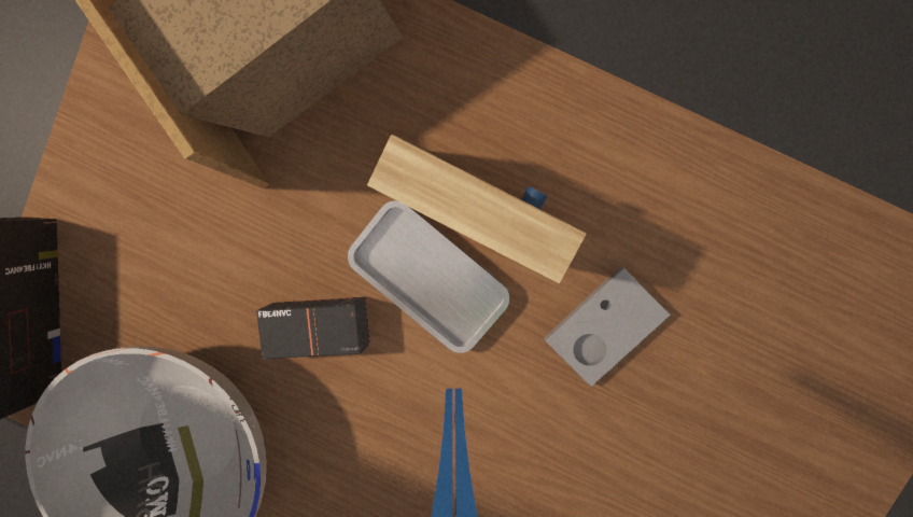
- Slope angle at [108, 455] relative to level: 39 deg
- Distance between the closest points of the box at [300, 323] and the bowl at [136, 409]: 20 mm
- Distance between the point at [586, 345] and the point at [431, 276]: 98 mm
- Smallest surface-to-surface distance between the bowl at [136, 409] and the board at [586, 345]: 167 mm
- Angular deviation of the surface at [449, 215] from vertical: 90 deg
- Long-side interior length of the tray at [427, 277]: 84 mm
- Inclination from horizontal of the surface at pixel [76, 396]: 59 deg
